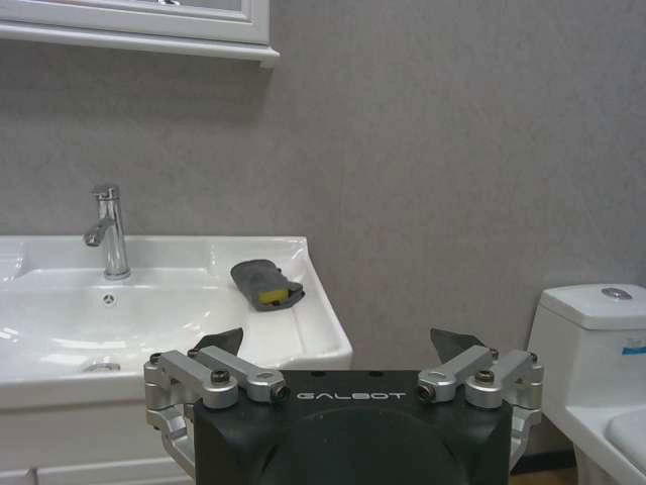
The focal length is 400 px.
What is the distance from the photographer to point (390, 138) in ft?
3.000

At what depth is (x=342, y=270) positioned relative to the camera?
3.239 feet

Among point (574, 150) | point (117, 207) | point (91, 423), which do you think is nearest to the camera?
point (91, 423)

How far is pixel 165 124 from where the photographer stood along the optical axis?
81.9cm

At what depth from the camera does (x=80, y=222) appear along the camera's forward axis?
84.2 cm

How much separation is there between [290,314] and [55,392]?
0.356 meters

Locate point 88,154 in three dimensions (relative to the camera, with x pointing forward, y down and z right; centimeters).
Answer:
(80.7, -18.9, -47.4)

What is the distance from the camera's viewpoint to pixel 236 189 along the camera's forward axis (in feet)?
2.899

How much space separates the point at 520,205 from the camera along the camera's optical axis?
102.2 cm

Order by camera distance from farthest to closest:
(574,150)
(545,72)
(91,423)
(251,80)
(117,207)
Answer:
1. (574,150)
2. (545,72)
3. (251,80)
4. (117,207)
5. (91,423)

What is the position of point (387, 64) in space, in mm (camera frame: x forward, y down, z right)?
(865, -400, 151)

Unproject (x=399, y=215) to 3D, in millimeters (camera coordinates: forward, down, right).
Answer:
(973, -73, 199)

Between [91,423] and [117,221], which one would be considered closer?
[91,423]

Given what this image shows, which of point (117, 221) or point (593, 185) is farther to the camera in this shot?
point (593, 185)

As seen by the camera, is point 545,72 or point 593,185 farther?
point 593,185

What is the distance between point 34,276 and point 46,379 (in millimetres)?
454

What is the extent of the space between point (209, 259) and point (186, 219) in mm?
104

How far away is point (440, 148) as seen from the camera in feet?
3.090

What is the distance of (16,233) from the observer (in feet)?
2.706

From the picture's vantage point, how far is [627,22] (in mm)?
940

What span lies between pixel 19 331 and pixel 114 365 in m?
0.190

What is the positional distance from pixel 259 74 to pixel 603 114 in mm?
867

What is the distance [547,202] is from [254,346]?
0.871m
